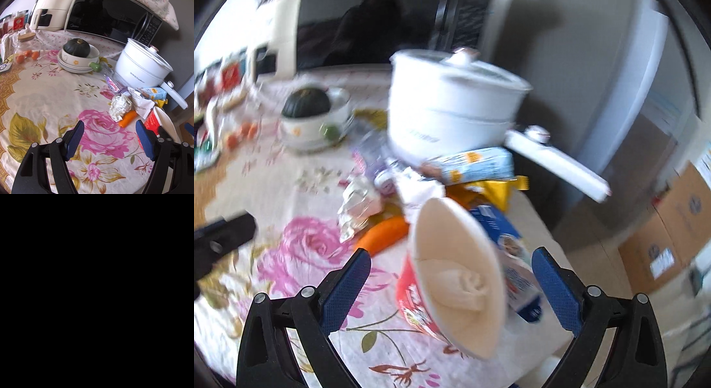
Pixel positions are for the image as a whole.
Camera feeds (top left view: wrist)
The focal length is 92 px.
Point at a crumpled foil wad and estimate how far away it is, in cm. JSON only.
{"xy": [120, 107], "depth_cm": 24.8}
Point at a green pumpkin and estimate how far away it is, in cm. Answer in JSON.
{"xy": [79, 55], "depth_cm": 27.9}
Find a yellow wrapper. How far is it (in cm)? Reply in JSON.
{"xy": [161, 103], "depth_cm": 32.4}
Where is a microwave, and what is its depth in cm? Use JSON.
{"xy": [111, 19], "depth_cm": 30.8}
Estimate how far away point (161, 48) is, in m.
0.523
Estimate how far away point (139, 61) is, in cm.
28.7
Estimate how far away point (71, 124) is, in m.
0.205
